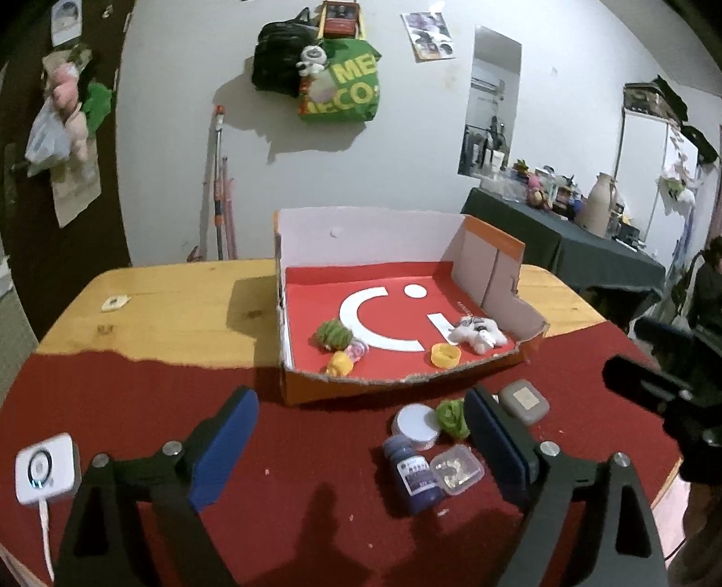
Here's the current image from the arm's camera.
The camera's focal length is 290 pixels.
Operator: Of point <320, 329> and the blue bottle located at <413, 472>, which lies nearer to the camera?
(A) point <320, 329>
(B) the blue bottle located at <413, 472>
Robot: (B)
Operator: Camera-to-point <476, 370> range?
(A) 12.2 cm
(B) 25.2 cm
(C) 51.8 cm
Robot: (B)
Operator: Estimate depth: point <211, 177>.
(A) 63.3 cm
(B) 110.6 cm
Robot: (B)
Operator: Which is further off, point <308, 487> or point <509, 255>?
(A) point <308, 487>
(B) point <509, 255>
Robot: (B)
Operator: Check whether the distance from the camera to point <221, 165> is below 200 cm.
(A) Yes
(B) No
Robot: (A)
